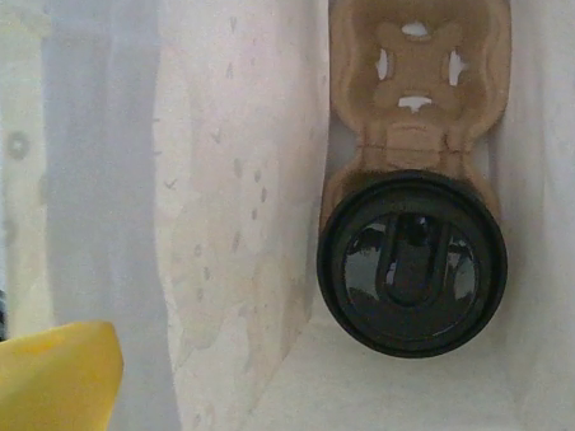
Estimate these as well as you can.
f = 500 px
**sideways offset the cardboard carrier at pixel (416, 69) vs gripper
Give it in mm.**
Right by 44 mm

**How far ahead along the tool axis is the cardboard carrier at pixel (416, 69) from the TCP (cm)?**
About 25.5 cm

